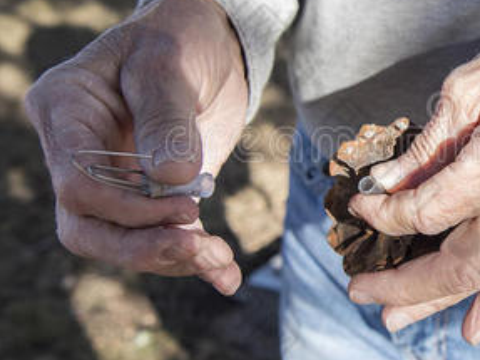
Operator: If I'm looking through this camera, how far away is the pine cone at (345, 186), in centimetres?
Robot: About 45.4 cm
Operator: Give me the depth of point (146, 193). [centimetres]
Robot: About 41.9 cm
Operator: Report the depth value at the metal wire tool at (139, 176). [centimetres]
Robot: About 43.1 cm
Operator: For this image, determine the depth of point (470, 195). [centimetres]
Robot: About 38.0 cm
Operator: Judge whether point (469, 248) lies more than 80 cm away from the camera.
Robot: No
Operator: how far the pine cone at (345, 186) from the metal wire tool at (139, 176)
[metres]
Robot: About 0.101 m
